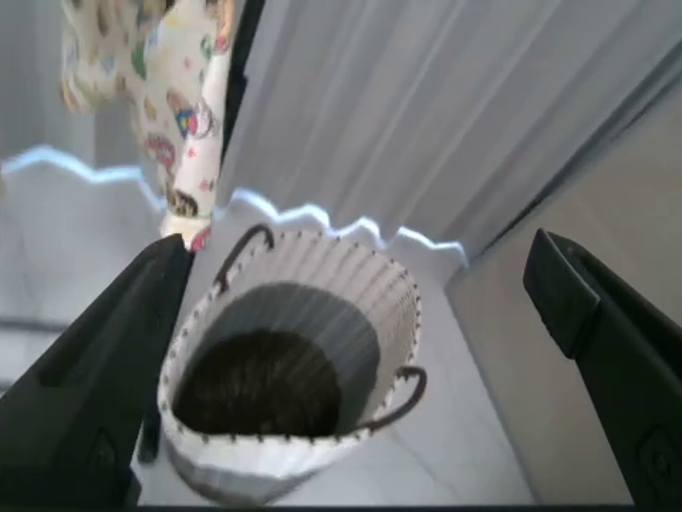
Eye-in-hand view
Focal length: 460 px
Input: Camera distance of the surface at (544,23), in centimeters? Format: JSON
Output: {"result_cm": 119.3}
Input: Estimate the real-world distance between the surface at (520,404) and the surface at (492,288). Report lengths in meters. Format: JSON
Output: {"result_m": 0.366}
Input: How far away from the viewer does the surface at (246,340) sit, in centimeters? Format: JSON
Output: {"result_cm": 99.1}
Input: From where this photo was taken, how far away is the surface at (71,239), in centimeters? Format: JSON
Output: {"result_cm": 111.3}
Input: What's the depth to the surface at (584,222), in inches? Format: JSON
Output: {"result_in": 50.7}
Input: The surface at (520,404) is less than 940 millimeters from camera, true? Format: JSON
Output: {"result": false}
